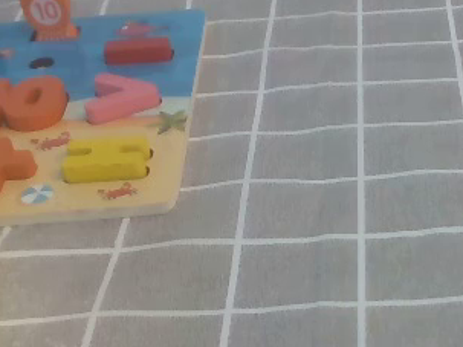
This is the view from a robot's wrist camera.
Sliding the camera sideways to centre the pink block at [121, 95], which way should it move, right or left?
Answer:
Left.
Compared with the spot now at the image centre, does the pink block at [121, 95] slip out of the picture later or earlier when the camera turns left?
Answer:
Later.
